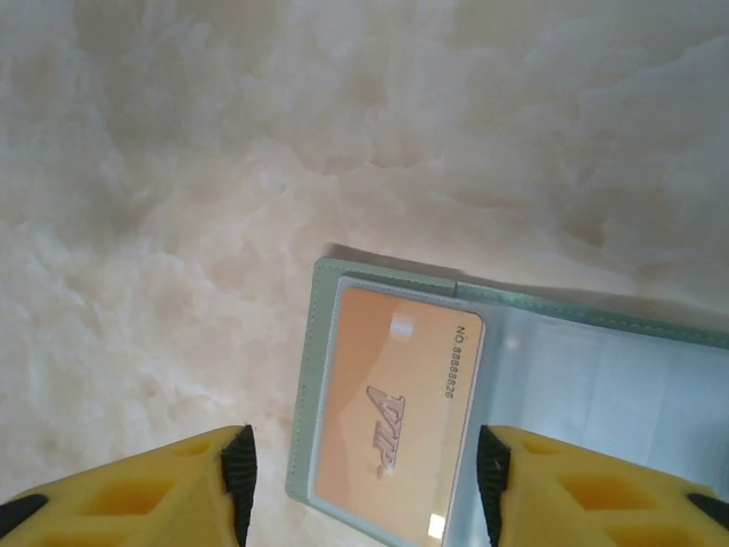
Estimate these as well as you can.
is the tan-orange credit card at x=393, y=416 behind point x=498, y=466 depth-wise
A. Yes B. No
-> A
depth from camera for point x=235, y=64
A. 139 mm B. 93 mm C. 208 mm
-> C
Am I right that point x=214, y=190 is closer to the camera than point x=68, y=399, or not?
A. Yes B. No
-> A
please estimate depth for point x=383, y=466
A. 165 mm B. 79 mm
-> A
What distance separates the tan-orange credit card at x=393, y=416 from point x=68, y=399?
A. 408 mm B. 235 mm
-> B
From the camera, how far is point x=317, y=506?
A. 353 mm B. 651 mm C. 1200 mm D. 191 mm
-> D
